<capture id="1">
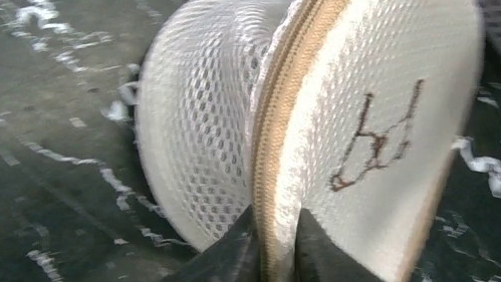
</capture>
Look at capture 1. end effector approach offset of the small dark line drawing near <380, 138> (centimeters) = 3.4
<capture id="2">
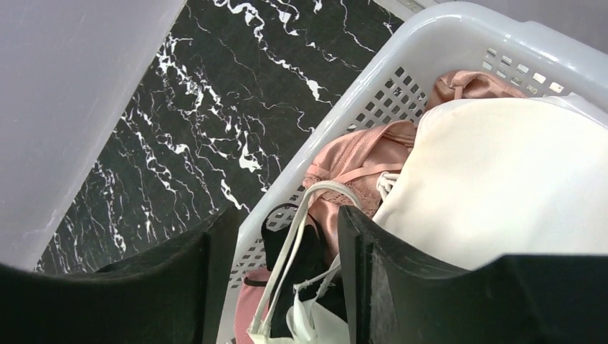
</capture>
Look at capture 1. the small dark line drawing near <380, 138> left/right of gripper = right
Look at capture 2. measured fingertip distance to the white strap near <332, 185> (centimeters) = 7.8
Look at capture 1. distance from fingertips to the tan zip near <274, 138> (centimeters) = 4.8
